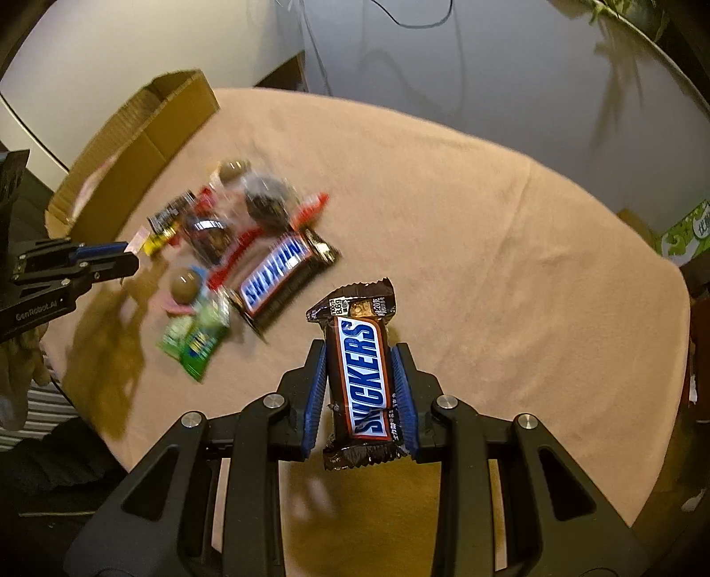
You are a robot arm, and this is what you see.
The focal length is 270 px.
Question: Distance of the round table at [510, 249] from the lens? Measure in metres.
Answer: 0.169

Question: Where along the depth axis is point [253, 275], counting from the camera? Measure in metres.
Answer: 0.159

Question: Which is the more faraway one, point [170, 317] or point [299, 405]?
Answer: point [170, 317]

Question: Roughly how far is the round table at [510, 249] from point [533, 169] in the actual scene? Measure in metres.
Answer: 0.094

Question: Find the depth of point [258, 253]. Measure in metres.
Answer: 0.184

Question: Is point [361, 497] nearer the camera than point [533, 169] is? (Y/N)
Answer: Y

